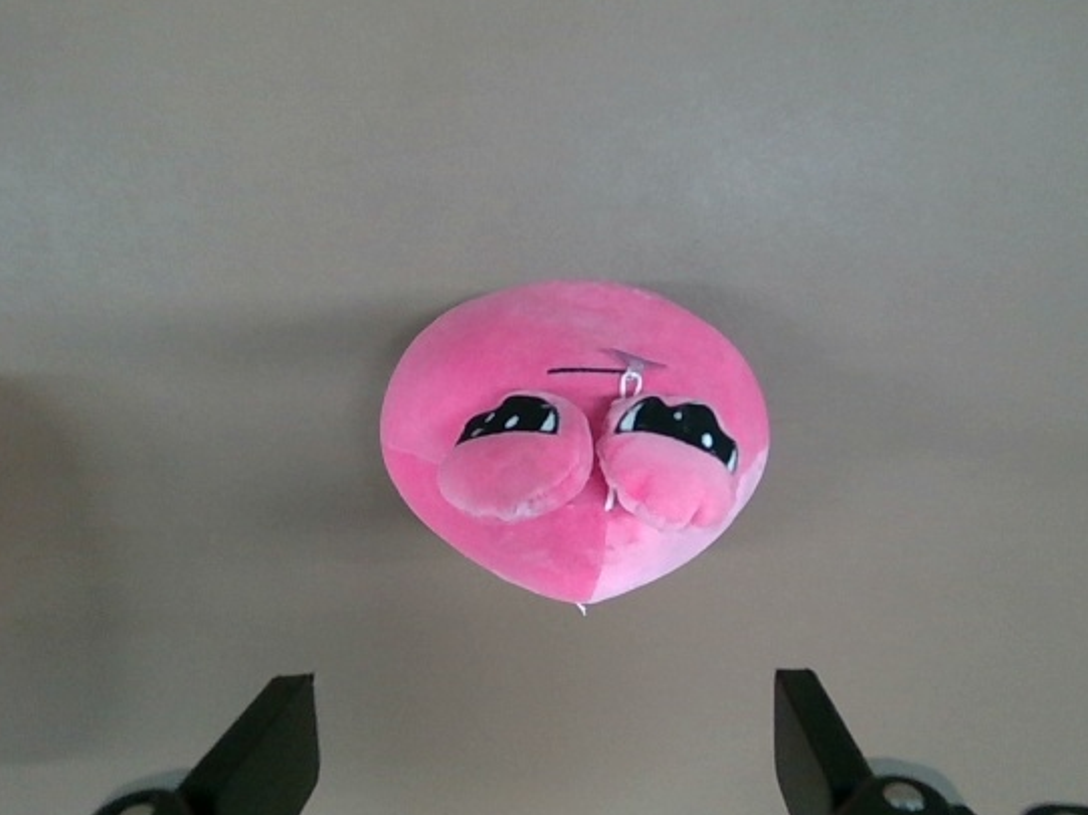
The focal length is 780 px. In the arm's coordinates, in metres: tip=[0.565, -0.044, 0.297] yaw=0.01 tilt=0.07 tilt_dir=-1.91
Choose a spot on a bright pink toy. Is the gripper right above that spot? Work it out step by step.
Bright pink toy: pixel (574, 427)
Going straight down, the gripper lands at: (573, 504)
Error right in the picture ~ 0.000 m
Error up in the picture ~ 0.025 m
Picture right, in the arm's axes = (cos(yaw), sin(yaw)) = (cos(0.01), sin(0.01)) = (1.000, 0.010)
Picture up, in the arm's axes = (-sin(yaw), cos(yaw)) = (-0.010, 1.000)
Move = error right * picture right + error up * picture up = 0.000 * (1.000, 0.010) + 0.025 * (-0.010, 1.000) = (0.000, 0.025) m
Goal = tip + move = (0.565, -0.044) + (0.000, 0.025) = (0.565, -0.019) m
Length of the move = sqrt(0.000**2 + 0.025**2) = 0.025 m
Lined up (within 0.02 m)? 0.025 >= 0.02, so no
